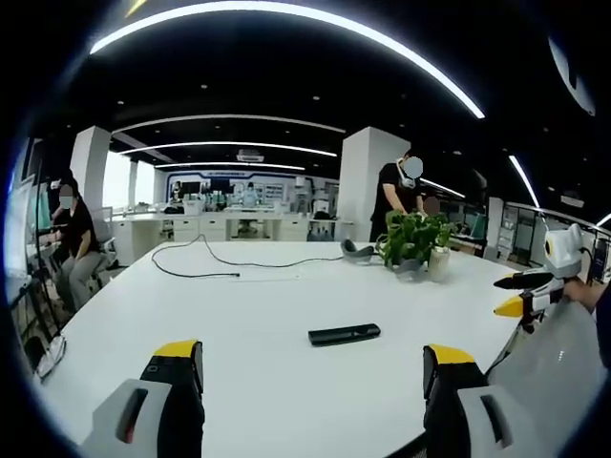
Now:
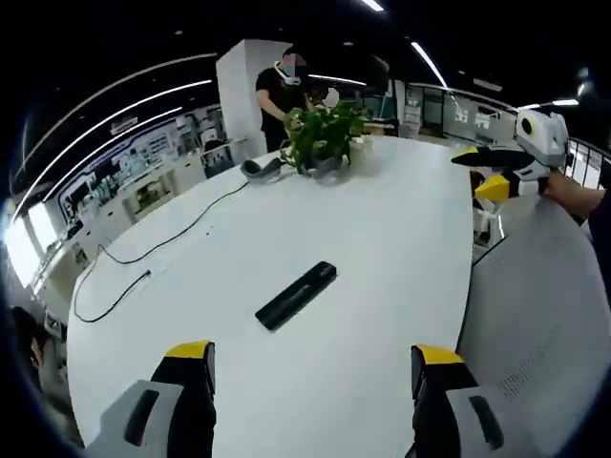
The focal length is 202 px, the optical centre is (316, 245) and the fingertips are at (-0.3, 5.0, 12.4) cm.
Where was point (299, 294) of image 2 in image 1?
[347, 335]
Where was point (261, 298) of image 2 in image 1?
[317, 324]
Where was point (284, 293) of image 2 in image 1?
[336, 330]
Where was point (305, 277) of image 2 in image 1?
[356, 327]
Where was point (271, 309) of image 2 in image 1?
[322, 334]
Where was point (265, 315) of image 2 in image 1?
[316, 335]
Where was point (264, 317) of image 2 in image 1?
[314, 336]
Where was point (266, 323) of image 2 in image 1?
[314, 340]
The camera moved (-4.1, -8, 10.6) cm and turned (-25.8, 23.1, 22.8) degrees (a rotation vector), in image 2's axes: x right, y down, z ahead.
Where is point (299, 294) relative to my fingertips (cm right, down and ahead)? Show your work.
In image 1: (347, 335)
Lens distortion: too large to triangulate
Depth ≈ 30.3 cm
Right of the camera ≈ -2.6 cm
Down from the camera ≈ 7.5 cm
Offset = (right, down, depth) - fingertips = (-2.6, 7.5, 30.3) - (-0.3, 5.0, 12.4) = (-2.3, 2.5, 17.9) cm
Would closing now pinch that exact spot? no
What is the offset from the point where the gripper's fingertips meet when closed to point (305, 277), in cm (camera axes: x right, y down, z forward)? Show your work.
In image 1: (356, 327)
Lens distortion: too large to triangulate
Depth ≈ 32.9 cm
Right of the camera = (x - centre x) * depth / focal length = (305 - 316) * 32.9 / 202 = -1.8 cm
Down from the camera = (y - centre y) * depth / focal length = (277 - 245) * 32.9 / 202 = 5.2 cm
Offset = (right, down, depth) - fingertips = (-1.8, 5.2, 32.9) - (-0.3, 5.0, 12.4) = (-1.5, 0.2, 20.5) cm
Would closing now pinch that exact spot? no
